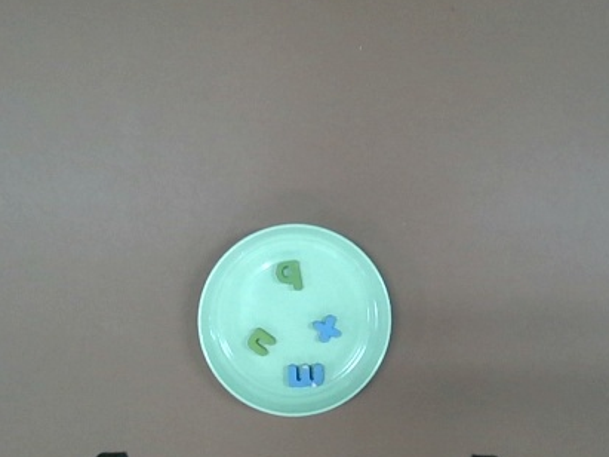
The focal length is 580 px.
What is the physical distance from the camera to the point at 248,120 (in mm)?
620

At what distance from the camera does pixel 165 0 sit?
62.1 cm

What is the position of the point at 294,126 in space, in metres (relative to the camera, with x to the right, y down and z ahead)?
(-0.010, -0.107, 0.622)

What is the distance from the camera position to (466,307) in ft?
2.042

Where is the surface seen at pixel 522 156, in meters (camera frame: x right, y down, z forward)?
(0.241, -0.079, 0.630)

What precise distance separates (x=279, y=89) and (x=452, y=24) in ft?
0.663

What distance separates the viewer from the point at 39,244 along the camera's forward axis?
609 millimetres

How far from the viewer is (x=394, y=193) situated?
2.046ft

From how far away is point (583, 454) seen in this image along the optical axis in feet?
2.043

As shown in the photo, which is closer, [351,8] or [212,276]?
[212,276]

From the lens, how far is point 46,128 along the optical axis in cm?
61.3

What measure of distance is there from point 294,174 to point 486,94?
229mm

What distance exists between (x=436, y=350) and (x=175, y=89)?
1.295 ft

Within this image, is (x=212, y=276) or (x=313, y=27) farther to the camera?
(x=313, y=27)

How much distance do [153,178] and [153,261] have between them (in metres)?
0.087

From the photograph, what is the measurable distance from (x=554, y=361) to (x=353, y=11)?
1.460 ft

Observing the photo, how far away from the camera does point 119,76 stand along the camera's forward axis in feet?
2.025

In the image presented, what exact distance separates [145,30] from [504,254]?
1.479 feet

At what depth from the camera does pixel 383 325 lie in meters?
0.597

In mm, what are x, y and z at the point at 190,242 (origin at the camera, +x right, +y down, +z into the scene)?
(-120, 16, 614)

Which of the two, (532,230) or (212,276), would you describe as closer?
(212,276)
